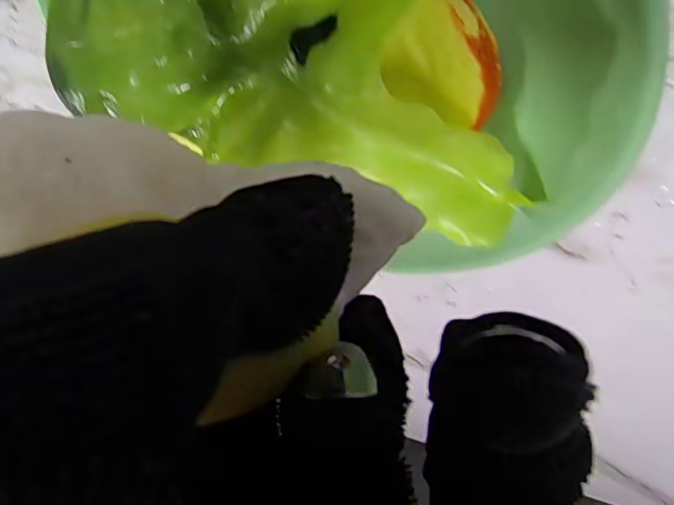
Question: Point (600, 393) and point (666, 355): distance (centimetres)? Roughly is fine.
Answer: 6 centimetres.

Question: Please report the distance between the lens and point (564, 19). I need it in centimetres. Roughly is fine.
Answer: 13 centimetres.

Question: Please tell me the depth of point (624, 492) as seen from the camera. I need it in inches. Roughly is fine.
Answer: 16 inches.

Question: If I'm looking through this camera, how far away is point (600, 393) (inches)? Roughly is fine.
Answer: 11 inches.

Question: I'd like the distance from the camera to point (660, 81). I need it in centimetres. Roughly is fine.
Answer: 12 centimetres.

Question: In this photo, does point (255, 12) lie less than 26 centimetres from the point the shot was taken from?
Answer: Yes.

